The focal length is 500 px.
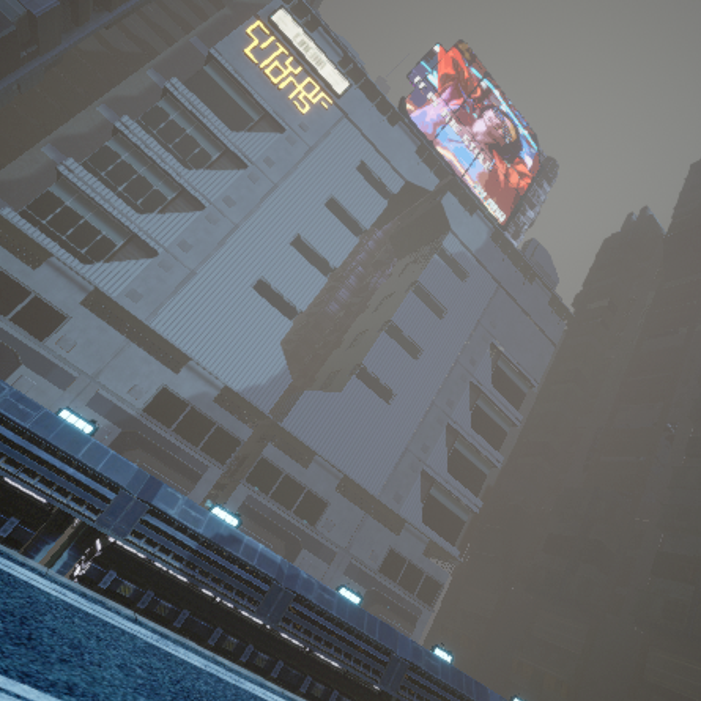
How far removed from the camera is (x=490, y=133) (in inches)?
2548

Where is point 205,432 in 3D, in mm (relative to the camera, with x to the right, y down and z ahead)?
(-11717, 6868, 43058)

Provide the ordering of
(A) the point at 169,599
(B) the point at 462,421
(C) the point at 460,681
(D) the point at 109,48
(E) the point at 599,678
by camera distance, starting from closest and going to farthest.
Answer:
(A) the point at 169,599, (C) the point at 460,681, (E) the point at 599,678, (B) the point at 462,421, (D) the point at 109,48

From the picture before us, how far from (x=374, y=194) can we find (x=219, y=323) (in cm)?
2215

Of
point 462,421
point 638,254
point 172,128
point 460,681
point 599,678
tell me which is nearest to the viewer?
point 460,681

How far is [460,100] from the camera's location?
6318cm

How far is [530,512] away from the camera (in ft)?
188

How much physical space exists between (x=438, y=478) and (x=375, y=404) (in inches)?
425

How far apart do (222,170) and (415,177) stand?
2155 centimetres

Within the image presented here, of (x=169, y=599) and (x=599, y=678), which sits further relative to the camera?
(x=599, y=678)

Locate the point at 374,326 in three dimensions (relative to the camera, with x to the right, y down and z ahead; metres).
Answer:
(2.86, -2.52, 55.97)

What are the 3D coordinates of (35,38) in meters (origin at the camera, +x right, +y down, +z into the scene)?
(-22.16, -22.17, 40.48)

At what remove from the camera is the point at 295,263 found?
49302 mm

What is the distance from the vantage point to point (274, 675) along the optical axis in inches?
699

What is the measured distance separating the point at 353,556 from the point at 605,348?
46.4 meters

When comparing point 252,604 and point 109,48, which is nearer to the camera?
point 252,604

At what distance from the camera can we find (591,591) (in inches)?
1657

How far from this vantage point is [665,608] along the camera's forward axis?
35.5 meters

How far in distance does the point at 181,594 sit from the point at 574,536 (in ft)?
140

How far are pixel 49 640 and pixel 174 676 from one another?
1512mm

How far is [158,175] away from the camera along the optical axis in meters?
45.8

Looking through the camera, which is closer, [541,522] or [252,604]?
[252,604]

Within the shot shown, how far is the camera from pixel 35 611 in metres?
4.98
